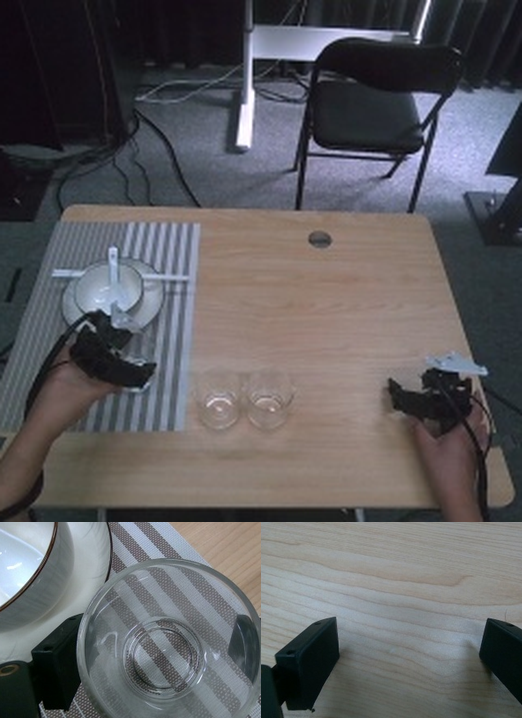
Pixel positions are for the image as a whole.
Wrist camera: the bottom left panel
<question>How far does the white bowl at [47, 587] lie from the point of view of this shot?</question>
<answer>Looking through the camera, the white bowl at [47, 587] is about 0.121 meters away.</answer>
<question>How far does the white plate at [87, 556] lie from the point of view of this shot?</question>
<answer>Looking through the camera, the white plate at [87, 556] is about 0.183 meters away.</answer>
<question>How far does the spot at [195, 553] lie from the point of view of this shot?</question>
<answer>Looking through the camera, the spot at [195, 553] is about 0.174 meters away.</answer>
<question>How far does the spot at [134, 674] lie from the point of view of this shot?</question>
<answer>Looking through the camera, the spot at [134, 674] is about 0.145 meters away.</answer>
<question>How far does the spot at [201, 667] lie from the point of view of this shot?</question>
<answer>Looking through the camera, the spot at [201, 667] is about 0.128 meters away.</answer>
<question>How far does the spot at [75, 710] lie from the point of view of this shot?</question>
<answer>Looking through the camera, the spot at [75, 710] is about 0.158 meters away.</answer>
